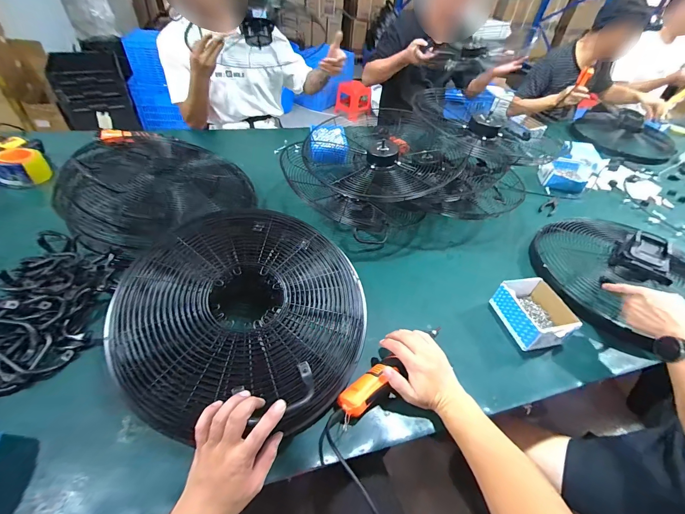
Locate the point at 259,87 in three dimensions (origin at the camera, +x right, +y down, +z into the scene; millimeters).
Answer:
(-378, -776, 1406)

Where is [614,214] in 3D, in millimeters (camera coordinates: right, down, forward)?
(1015, -159, 1143)

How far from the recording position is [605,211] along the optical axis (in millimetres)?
1152

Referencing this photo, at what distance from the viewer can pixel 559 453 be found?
2.179ft

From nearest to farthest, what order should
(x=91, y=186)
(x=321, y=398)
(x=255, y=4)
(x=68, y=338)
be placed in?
(x=321, y=398), (x=68, y=338), (x=91, y=186), (x=255, y=4)

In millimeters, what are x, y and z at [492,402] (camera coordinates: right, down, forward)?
(279, 271, 570)

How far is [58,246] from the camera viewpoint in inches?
29.51

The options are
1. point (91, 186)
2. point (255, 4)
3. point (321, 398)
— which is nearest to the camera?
point (321, 398)

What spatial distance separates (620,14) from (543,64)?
34.4cm

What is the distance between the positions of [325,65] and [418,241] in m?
0.746

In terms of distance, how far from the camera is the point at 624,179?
122.5 cm

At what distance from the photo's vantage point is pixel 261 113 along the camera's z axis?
1.512 m

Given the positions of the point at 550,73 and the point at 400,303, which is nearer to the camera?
the point at 400,303

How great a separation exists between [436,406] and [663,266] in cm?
68.3

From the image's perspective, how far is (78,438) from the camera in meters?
0.465

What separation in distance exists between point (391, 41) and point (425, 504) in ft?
6.522

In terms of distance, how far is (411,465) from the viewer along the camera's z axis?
3.653ft

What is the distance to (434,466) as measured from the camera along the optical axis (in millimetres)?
1084

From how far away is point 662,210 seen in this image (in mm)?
1111

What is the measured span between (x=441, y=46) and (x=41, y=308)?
5.635ft

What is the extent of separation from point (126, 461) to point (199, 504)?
14.4 cm

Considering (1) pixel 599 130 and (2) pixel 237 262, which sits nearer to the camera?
(2) pixel 237 262

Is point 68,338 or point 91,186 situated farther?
point 91,186
